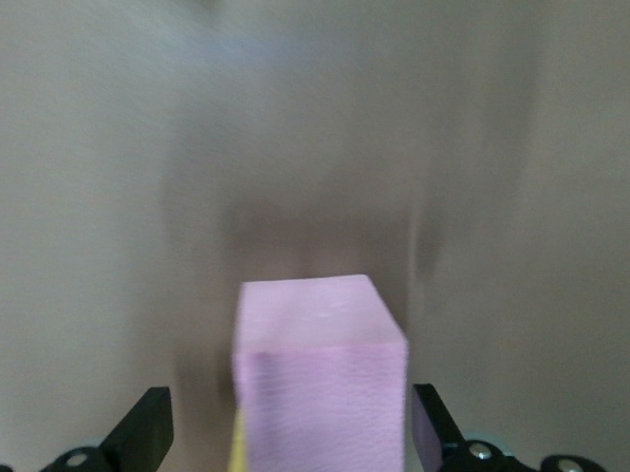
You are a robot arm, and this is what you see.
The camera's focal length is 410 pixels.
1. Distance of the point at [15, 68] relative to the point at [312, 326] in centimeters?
From the point at [312, 326] to the point at [15, 68] it is 15.3 cm.
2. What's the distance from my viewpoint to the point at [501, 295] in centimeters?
The camera is separated from the point at [501, 295] by 20.9 cm.
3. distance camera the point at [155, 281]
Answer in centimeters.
The estimated depth of the point at [155, 281] from the camera is 18.9 cm.
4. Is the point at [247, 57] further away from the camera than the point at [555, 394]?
No.
